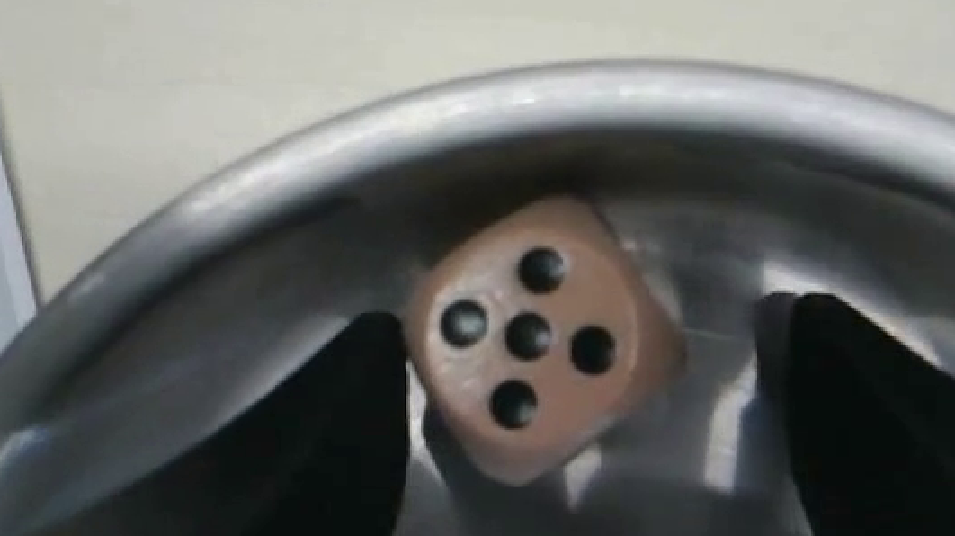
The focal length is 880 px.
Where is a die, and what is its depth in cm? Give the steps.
Pixel: (540, 337)
Edges: (437, 407), (633, 267)
Apparent span = sqrt((633 - 437)^2 + (407 - 267)^2) = 241 px
Actual span ≈ 2.9 cm
Depth = focal length * actual span / apparent span = 880 * 2.9 / 241 = 10.6 cm
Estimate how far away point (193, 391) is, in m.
0.12
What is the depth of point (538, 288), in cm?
10.8
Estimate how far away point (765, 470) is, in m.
0.13
